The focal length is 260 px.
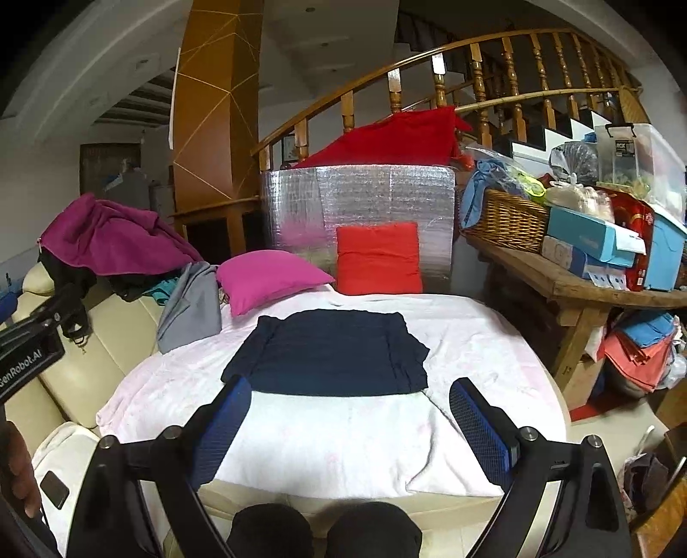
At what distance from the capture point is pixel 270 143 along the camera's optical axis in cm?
120.2

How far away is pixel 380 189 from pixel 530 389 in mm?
1080

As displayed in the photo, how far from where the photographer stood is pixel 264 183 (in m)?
1.237

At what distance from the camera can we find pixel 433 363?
666mm

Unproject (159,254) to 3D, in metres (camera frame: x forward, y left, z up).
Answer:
(0.789, 0.704, 0.180)

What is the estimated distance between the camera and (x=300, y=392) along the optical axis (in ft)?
1.901

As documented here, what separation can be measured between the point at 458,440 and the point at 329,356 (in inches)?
13.79

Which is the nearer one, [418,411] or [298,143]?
[418,411]

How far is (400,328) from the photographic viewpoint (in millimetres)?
733

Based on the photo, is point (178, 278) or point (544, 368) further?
point (178, 278)

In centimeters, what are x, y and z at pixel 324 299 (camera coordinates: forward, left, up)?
(102.2, 9.1, 1.2)

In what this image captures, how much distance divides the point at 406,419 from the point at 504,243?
745mm

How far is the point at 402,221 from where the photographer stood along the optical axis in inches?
50.03

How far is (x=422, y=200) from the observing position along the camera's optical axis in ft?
3.945

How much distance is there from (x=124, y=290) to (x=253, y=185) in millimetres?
882

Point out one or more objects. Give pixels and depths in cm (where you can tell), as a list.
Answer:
- pale pink blanket (344, 434): 48.2 cm
- silver foil panel (387, 193): 122.0 cm
- wooden bench (576, 286)

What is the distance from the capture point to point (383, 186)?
1.203 m

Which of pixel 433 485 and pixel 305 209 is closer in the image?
pixel 433 485
